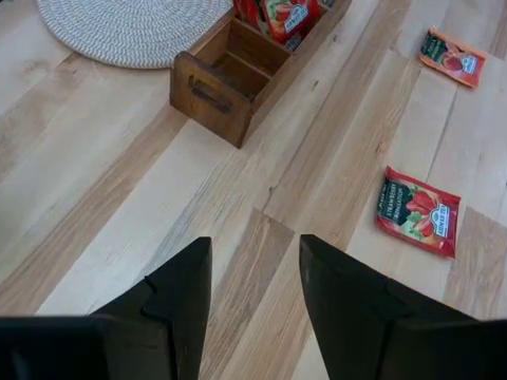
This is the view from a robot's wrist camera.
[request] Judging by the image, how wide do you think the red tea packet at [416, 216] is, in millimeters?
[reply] 74mm
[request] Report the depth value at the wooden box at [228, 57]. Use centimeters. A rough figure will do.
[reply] 34cm
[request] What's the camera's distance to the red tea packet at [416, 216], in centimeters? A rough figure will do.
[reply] 30cm
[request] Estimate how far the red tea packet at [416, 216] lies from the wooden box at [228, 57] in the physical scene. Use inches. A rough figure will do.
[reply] 9in
